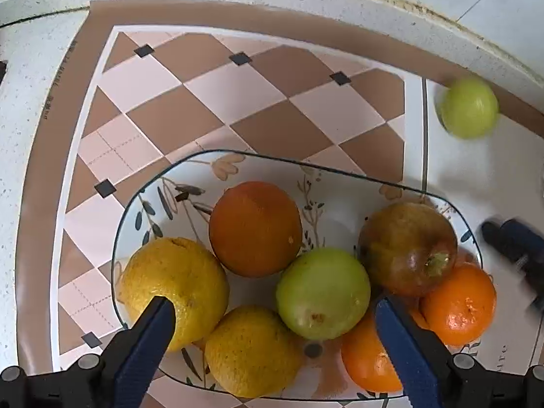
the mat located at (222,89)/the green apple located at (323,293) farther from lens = mat
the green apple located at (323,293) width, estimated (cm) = 5.3
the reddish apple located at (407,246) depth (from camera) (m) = 0.159
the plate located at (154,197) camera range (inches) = 7.1
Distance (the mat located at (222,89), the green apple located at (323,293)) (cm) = 16.4
